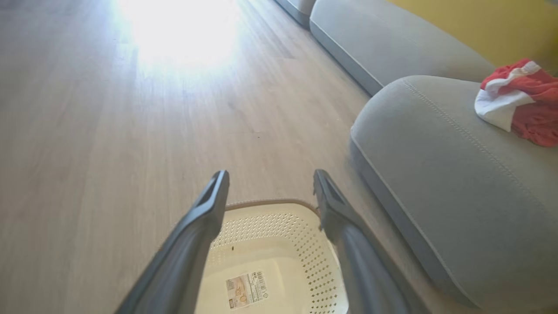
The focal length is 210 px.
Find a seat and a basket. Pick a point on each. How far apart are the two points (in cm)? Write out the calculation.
Seat: pixel (435, 174), depth ≈ 47.8 cm
Basket: pixel (270, 231), depth ≈ 49.3 cm
Difference in the image plane ≈ 39.8 cm
Depth difference = 49.3 - 47.8 = 1.5 cm
Distance = sqrt(difference in the image plane^2 + depth difference^2) = sqrt(39.8^2 + 1.5^2) = 39.8 cm
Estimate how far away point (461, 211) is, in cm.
43.5
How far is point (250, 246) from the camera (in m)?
0.499
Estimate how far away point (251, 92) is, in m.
0.936
